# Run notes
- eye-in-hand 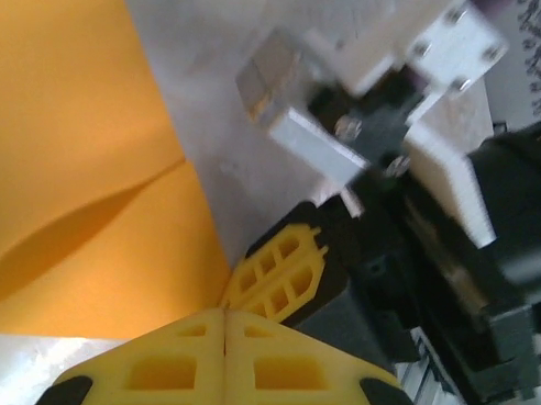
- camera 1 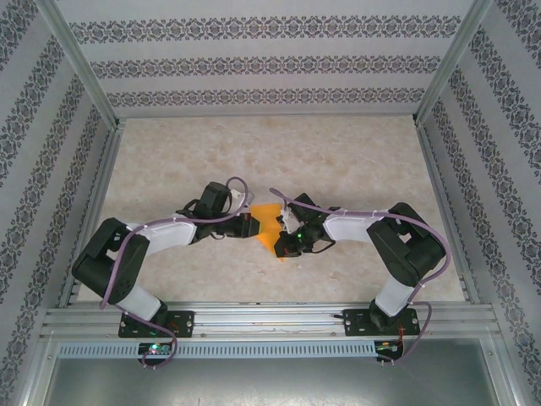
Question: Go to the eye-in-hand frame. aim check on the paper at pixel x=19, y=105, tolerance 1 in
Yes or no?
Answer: no

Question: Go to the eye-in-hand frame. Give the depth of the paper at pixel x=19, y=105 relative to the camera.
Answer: about 5.1 in

